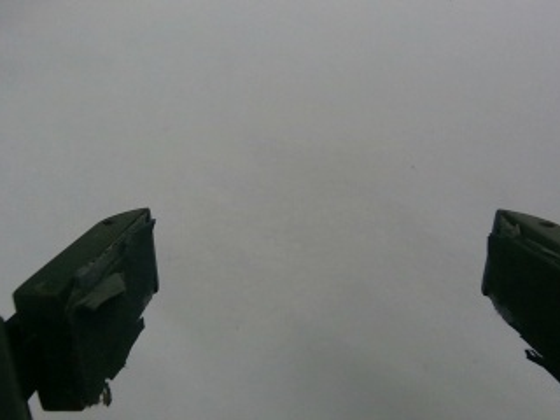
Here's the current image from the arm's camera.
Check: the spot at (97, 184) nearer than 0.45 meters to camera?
yep
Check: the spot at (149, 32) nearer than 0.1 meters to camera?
nope
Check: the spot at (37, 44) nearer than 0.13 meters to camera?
nope
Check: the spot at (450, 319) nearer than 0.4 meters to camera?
yep
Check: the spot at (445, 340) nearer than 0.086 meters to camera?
nope
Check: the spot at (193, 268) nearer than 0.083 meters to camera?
nope
